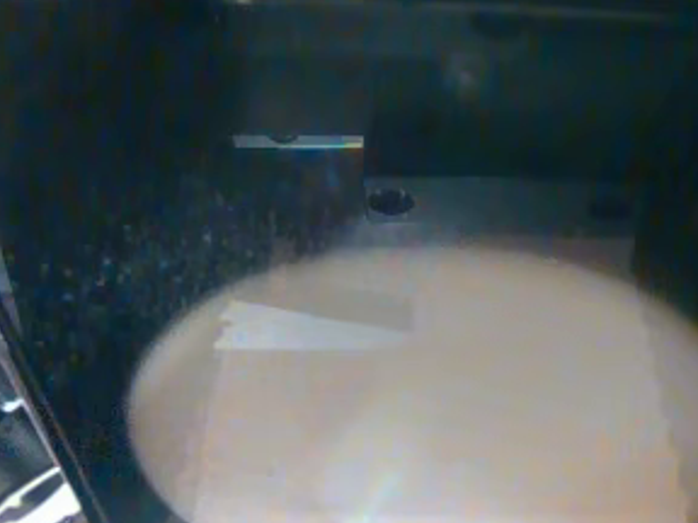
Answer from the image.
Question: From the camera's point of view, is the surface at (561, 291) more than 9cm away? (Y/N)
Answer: N.

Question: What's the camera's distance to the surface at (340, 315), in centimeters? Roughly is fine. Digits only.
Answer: 7

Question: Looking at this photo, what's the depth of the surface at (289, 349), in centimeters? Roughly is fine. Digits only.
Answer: 7

